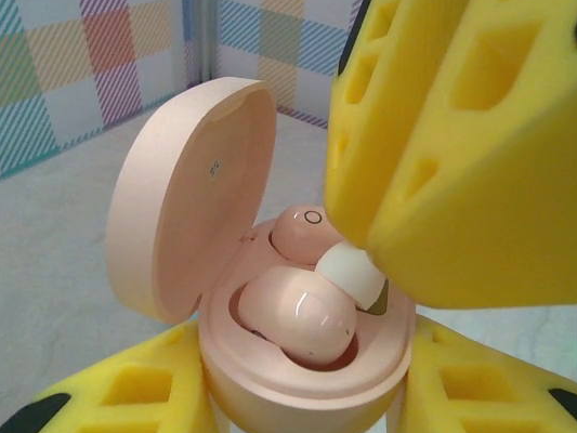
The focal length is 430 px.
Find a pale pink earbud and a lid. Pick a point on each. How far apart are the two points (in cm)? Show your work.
Pale pink earbud: pixel (289, 318), depth ≈ 6.7 cm
Lid: pixel (185, 197), depth ≈ 6.8 cm
Offset across the image ≈ 2.5 cm
Depth offset = 6.8 − 6.7 = 0.1 cm
Distance = √(offset across the image² + depth offset²) = √(2.5² + 0.1²) = 2.5 cm
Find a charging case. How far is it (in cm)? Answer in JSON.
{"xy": [224, 364], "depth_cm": 6.5}
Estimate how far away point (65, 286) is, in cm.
43.5
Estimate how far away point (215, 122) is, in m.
0.07
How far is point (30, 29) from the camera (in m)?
0.56
